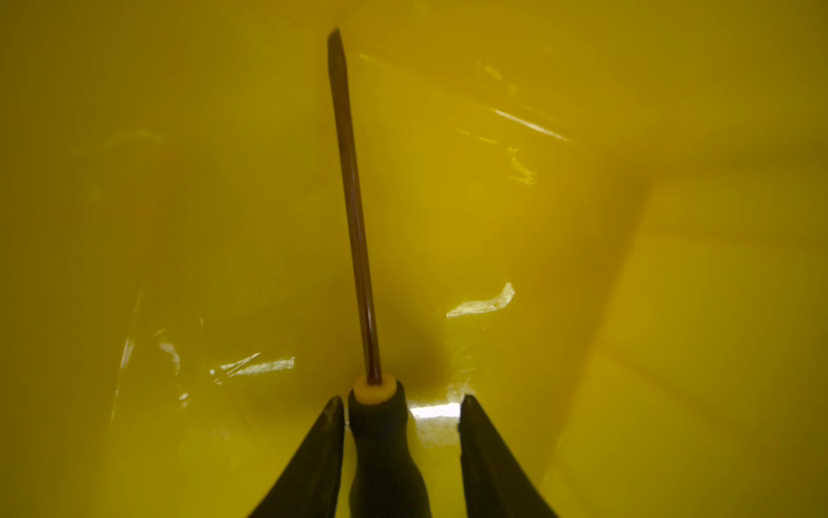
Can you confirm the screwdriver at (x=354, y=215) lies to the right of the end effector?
no

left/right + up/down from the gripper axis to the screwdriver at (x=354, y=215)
The gripper should go 15 mm to the left and 60 mm up.

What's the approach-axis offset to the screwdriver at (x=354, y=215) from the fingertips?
15 mm along the approach axis.

